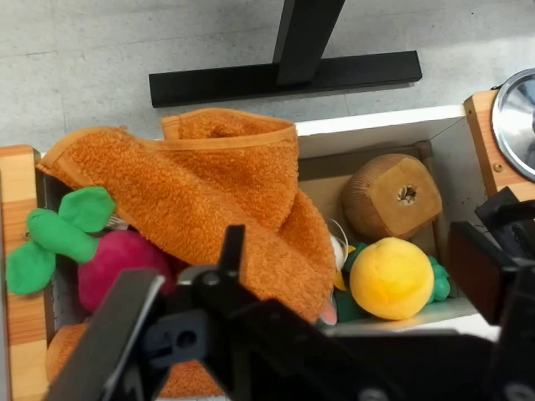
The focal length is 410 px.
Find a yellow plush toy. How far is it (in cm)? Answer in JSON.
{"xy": [392, 278], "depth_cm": 30.7}
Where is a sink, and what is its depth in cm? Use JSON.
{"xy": [375, 119], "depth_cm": 32.8}
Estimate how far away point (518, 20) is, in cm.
103.1
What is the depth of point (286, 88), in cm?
90.5
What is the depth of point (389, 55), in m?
0.950
